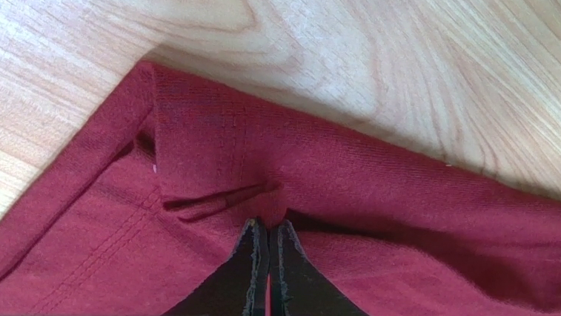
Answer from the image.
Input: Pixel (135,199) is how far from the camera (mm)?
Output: 155 mm
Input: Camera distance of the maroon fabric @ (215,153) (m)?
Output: 0.147 m
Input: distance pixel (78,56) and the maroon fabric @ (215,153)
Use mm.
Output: 47 mm
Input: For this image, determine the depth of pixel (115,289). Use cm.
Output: 17.8 cm
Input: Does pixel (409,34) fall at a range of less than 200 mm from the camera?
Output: Yes
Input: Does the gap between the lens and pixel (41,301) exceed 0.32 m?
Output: No
